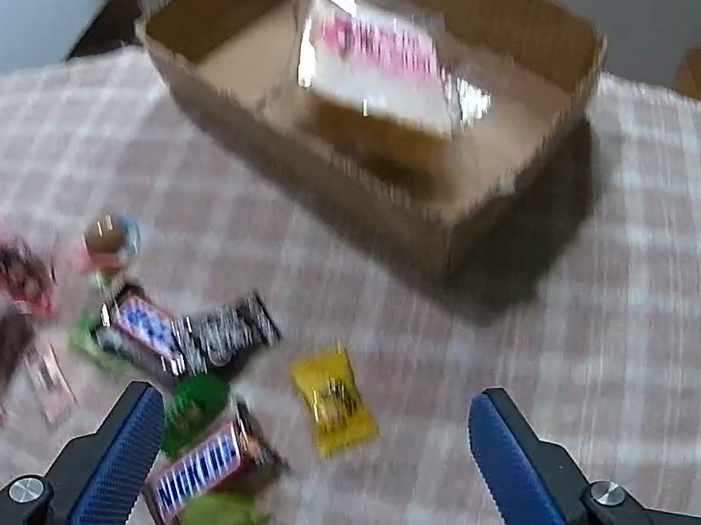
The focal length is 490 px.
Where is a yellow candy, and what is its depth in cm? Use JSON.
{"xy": [334, 398], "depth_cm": 21.7}
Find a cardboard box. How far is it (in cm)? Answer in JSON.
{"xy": [517, 7], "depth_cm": 25.1}
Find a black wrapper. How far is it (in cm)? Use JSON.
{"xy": [231, 329], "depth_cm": 23.5}
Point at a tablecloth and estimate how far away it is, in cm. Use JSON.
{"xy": [668, 317], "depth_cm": 20.4}
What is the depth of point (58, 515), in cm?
6.6
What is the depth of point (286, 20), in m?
0.34
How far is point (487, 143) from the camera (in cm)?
26.1
